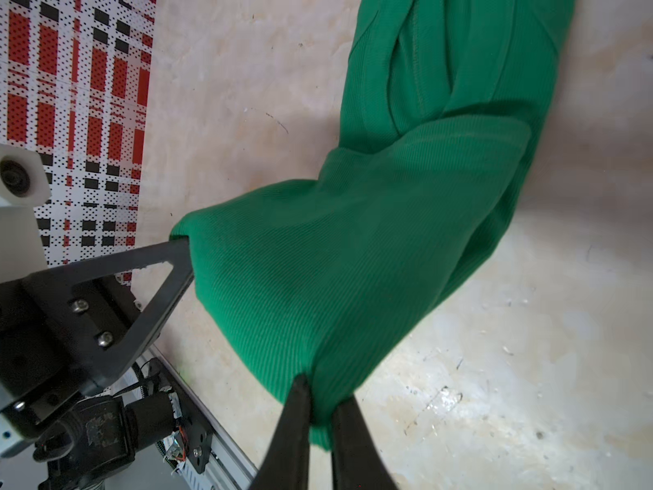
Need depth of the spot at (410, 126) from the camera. 0.197 m
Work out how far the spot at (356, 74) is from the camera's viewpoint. 0.219 m
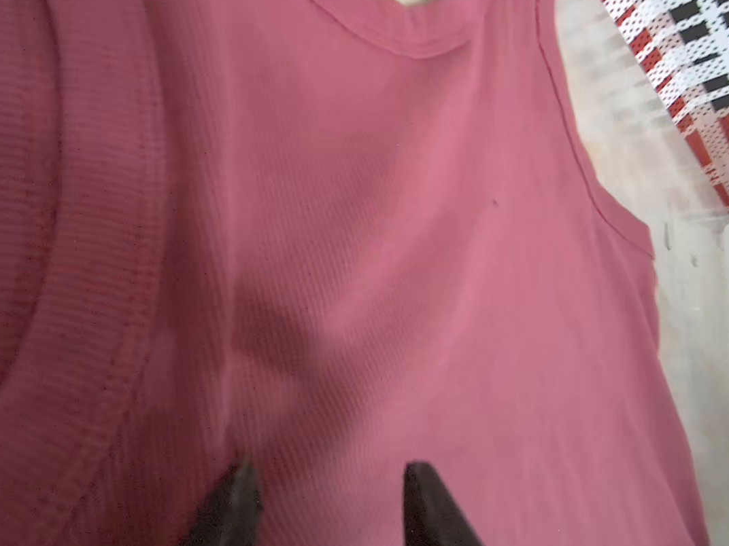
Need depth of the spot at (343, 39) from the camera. 0.140 m
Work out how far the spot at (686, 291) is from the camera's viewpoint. 0.392 m
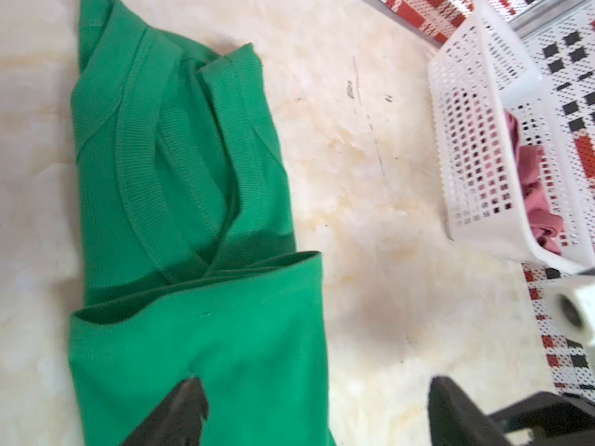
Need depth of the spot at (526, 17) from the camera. 0.591 m
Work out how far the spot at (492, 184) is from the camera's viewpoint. 0.388 m
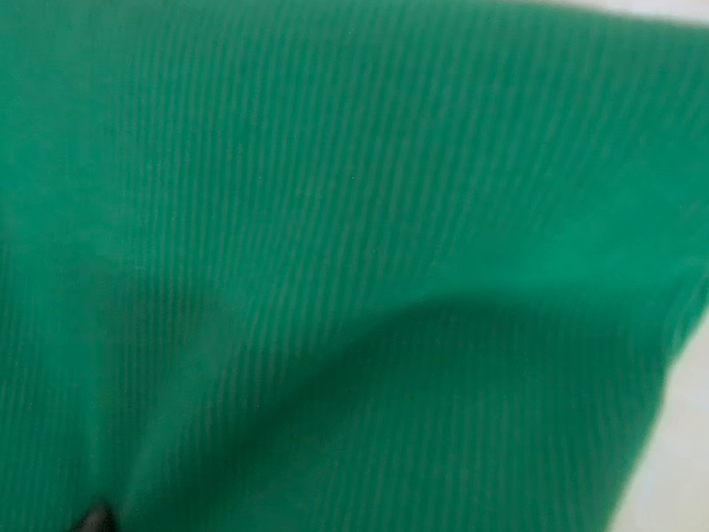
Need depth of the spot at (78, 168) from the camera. 0.082 m
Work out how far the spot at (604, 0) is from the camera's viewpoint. 0.121 m
